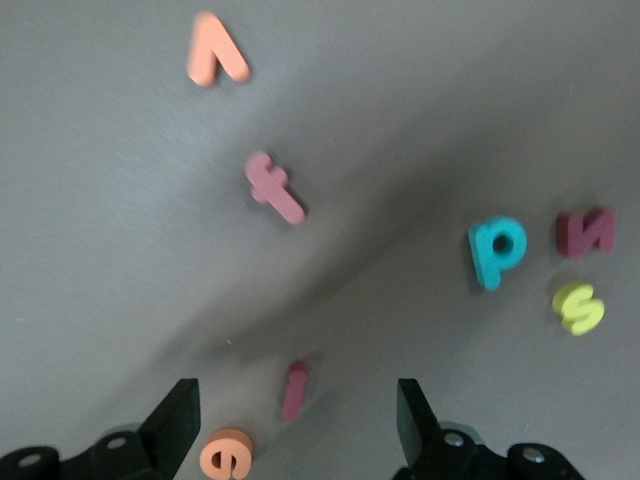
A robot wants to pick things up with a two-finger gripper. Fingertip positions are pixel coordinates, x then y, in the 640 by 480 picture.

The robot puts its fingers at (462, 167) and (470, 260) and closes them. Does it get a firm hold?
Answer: No

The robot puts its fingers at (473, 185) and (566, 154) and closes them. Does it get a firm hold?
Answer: No

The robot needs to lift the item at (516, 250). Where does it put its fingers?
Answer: [[451, 264], [541, 236]]

